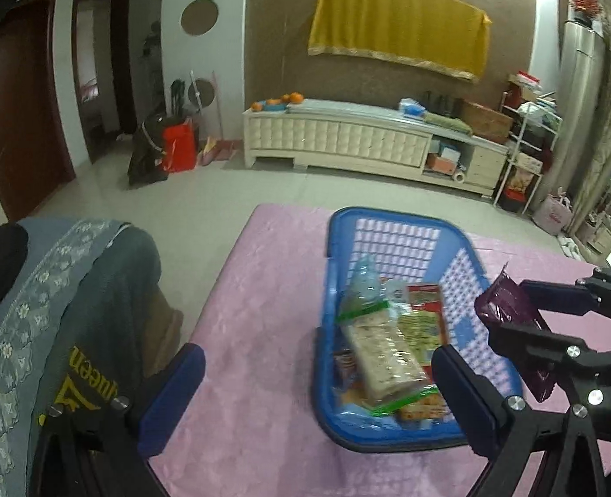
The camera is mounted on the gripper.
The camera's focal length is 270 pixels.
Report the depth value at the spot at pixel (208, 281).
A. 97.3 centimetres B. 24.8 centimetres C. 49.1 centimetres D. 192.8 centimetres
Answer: A
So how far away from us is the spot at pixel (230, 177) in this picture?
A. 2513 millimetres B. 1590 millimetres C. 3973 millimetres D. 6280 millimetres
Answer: B
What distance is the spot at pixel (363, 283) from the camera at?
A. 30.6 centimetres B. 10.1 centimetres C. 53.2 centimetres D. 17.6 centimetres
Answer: A
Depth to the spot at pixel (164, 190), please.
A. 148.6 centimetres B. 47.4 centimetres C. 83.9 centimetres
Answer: A
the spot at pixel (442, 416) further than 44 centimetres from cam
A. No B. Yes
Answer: A
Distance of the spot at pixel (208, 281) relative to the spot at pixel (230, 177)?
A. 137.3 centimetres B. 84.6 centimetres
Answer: B
